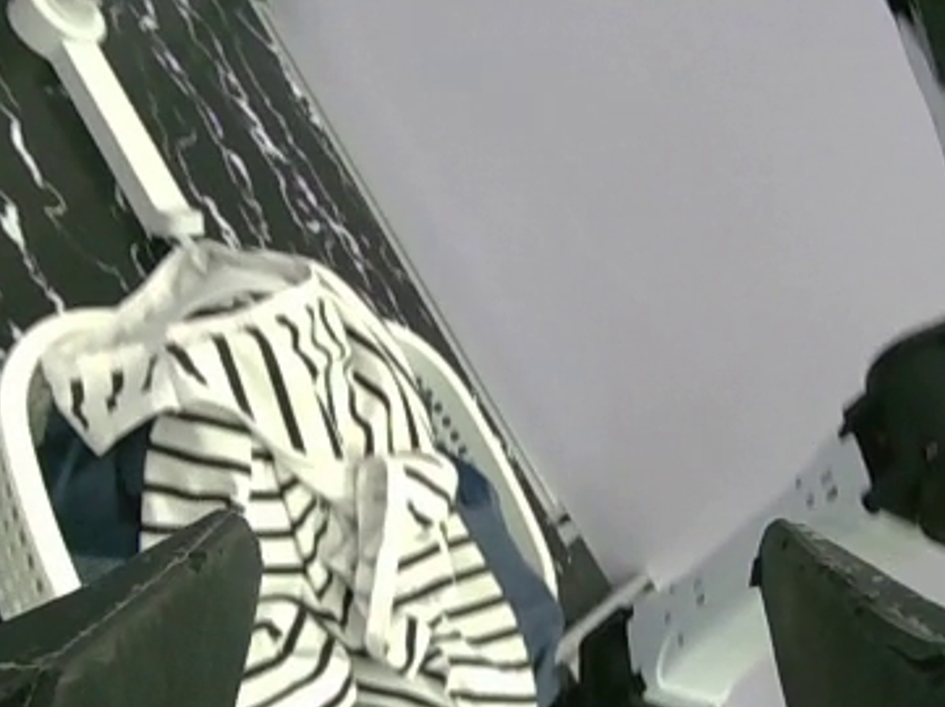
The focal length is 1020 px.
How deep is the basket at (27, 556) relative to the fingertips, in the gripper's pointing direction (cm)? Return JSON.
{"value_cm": 14.3}

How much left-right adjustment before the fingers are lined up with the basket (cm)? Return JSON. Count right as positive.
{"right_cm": -21.1}

